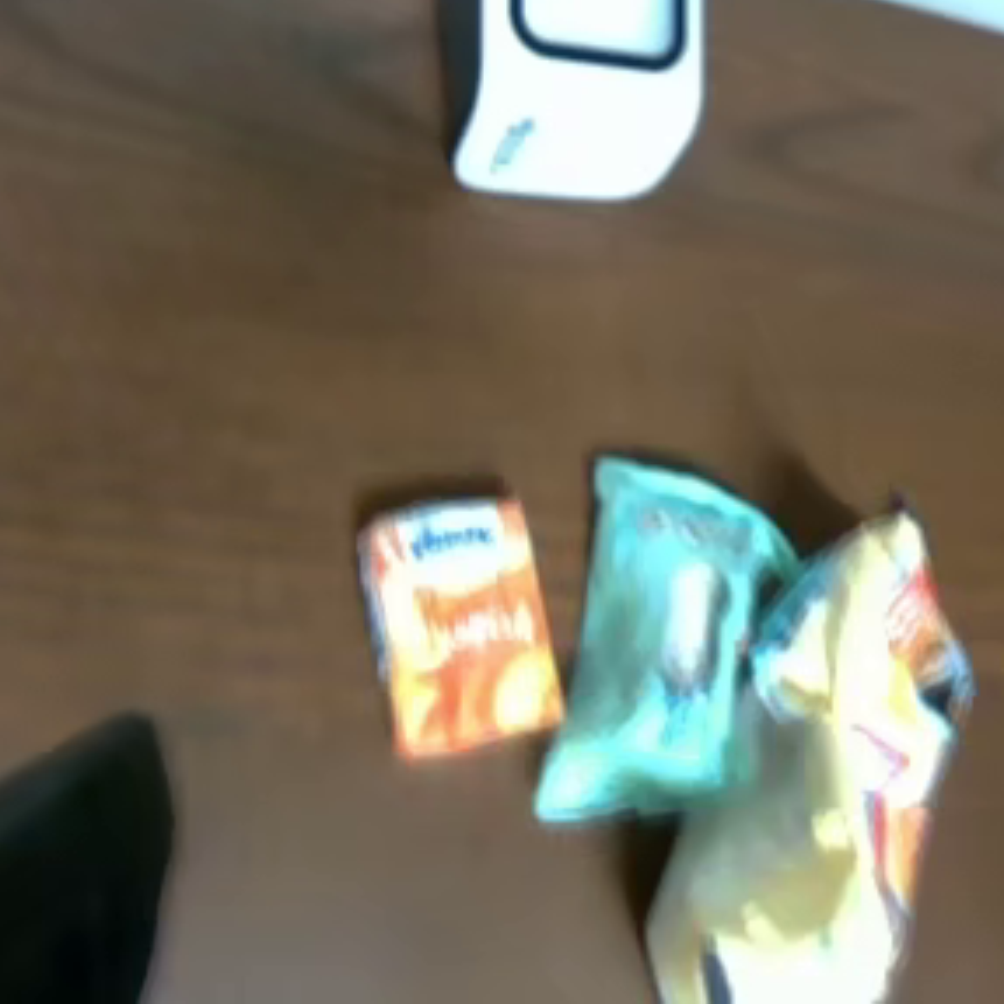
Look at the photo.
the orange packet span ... 0.075 m
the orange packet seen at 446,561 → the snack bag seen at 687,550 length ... 0.084 m
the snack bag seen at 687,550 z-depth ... 0.392 m
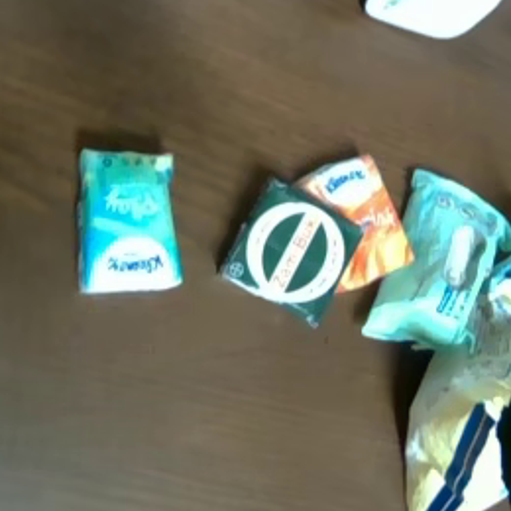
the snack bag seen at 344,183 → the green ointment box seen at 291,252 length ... 0.063 m
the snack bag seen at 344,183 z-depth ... 0.388 m
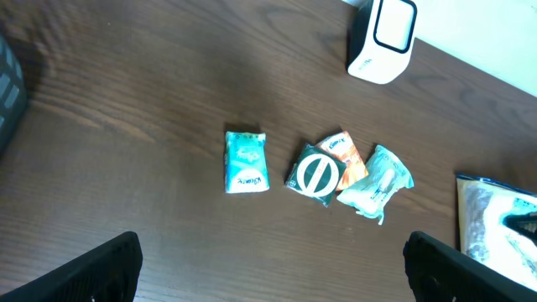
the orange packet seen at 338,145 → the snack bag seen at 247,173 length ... 0.143 m
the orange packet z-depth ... 0.389 m
